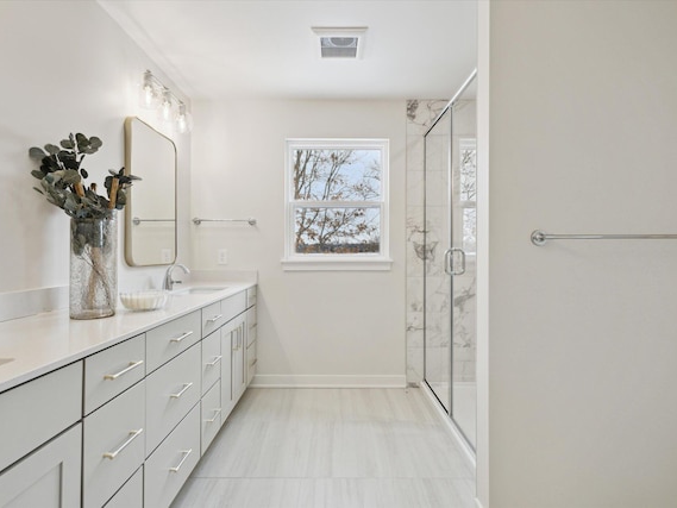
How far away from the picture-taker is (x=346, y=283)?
3.36m

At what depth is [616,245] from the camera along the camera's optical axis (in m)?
1.56

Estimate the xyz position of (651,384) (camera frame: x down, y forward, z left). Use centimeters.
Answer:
(50, 156, -119)

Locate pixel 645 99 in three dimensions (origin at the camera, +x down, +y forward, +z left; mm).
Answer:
(-589, 1563, -1168)

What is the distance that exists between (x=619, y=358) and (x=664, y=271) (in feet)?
1.23

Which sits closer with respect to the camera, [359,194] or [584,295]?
[584,295]

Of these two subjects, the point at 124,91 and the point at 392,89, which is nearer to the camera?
the point at 124,91

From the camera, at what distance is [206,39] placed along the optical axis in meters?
2.42

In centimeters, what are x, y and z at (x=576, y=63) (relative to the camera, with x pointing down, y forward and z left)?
(-72, 155, -90)

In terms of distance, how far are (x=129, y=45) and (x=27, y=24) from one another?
2.77 feet

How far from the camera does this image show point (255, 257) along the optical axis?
3.34 m

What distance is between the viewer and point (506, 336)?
154 cm

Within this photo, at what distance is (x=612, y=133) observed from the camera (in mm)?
1554

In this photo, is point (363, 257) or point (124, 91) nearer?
point (124, 91)

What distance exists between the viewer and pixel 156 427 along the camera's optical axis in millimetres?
1490

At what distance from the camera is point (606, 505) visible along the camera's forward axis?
5.14 ft

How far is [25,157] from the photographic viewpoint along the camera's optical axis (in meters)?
1.57

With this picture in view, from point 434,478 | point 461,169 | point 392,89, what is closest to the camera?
point 434,478

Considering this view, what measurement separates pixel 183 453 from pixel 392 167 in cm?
251

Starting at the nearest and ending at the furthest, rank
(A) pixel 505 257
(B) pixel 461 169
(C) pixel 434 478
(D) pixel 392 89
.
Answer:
(A) pixel 505 257 → (C) pixel 434 478 → (B) pixel 461 169 → (D) pixel 392 89

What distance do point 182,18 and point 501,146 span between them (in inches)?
71.3

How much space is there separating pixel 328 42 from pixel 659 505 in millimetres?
2714

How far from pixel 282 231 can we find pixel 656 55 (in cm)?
251
